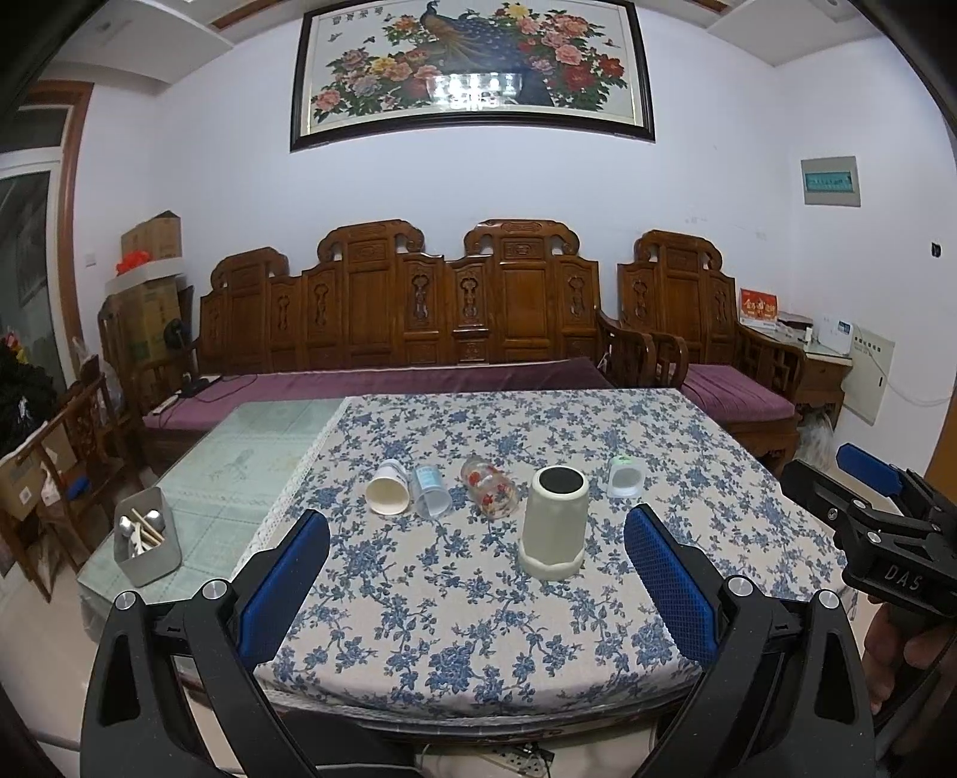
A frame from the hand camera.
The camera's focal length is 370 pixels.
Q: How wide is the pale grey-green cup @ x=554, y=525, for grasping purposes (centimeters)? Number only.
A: 7.7
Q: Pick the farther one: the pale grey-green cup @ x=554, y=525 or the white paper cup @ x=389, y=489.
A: white paper cup
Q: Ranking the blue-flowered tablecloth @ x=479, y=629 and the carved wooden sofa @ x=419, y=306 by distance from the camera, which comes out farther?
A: carved wooden sofa
